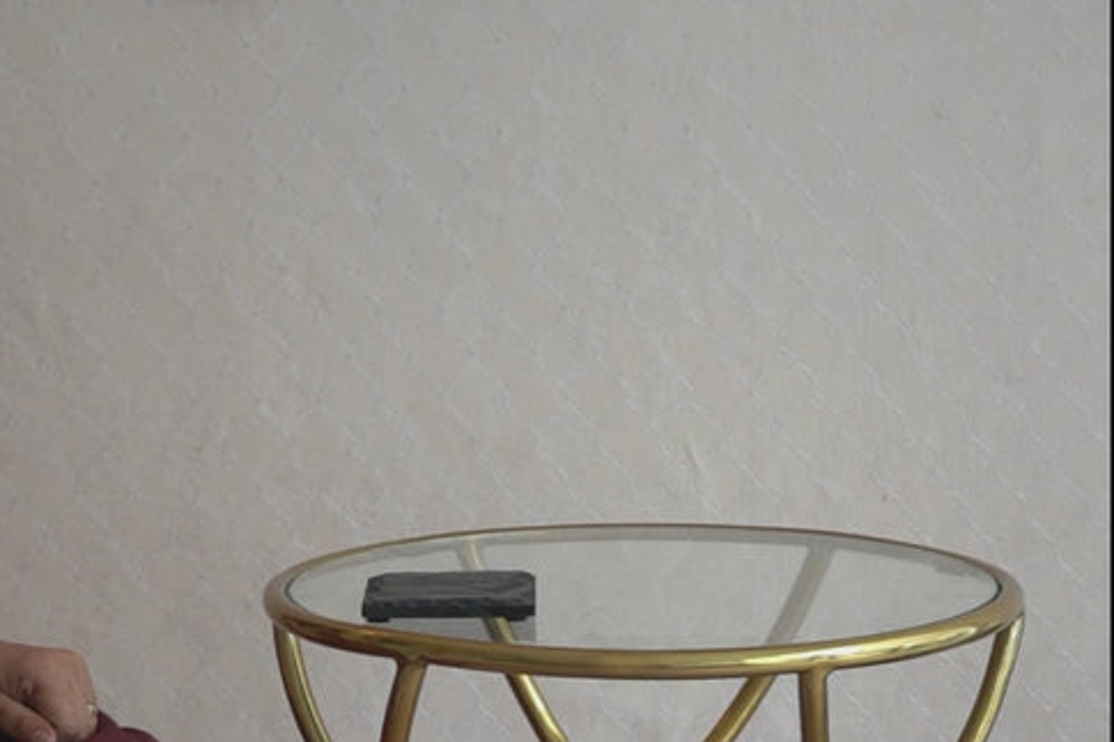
What is the length of the round glass tabletop at (660, 600) at its widest or tallest, whichever is longer? No need to be exact. Answer in a sentence. From one end to the other, the round glass tabletop at (660, 600) is roughly 48 centimeters.
how long the gold table rim at (637, 653) in real life
No need to be exact. Answer in a sentence. Measured end to end, the gold table rim at (637, 653) is approximately 43 centimeters.
What's the depth of the gold table rim at (637, 653) in this frame? No need to be exact. Answer in a sentence. The distance between the lens and the gold table rim at (637, 653) is 143 centimeters.
